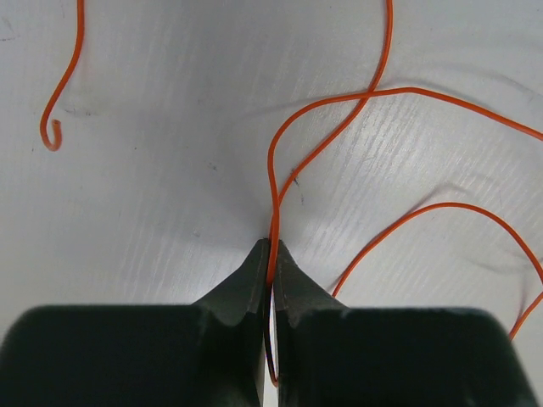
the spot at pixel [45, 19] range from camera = 11.3 cm
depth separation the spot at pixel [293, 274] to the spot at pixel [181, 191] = 4.0 cm
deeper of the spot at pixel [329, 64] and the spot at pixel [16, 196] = The spot at pixel [16, 196]
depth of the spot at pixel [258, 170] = 13.6 cm
